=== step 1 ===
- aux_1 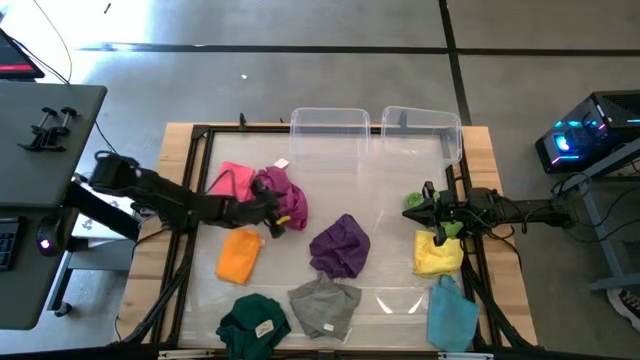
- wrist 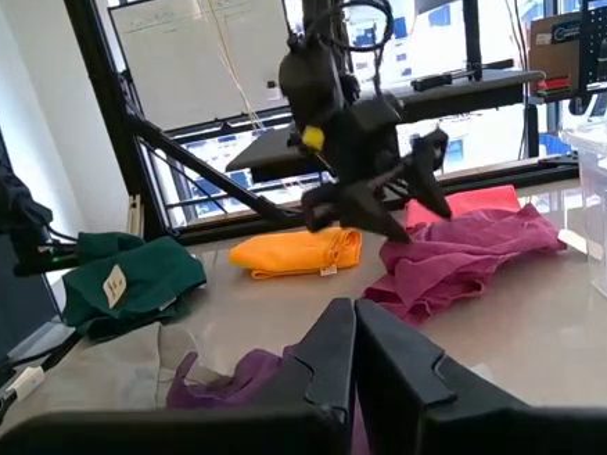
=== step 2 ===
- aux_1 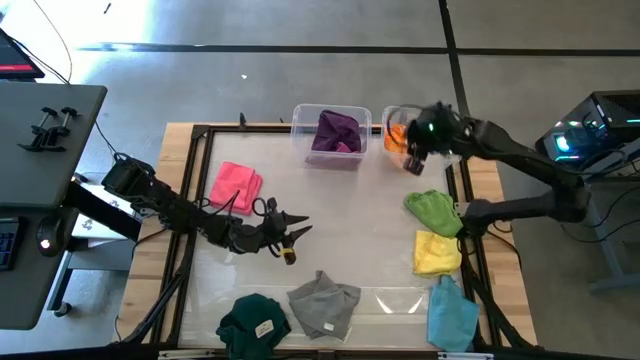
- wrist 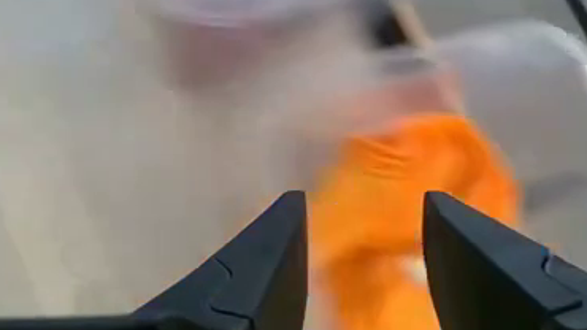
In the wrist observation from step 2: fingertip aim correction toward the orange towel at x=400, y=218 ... Right: 30 millimetres; down: 87 millimetres.
